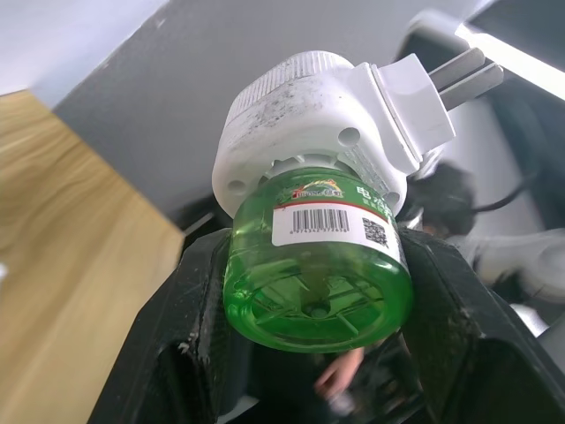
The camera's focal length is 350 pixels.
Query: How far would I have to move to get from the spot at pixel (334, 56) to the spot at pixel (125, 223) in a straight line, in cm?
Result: Approximately 42.8 cm
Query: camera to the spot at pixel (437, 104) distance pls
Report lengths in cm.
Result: Approximately 9.8 cm
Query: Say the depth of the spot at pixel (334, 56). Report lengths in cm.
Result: Approximately 11.4 cm
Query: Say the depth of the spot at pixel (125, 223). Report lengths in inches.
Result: Approximately 18.5 in
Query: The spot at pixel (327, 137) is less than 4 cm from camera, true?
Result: No
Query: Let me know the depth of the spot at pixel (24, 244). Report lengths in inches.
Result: Approximately 12.6 in
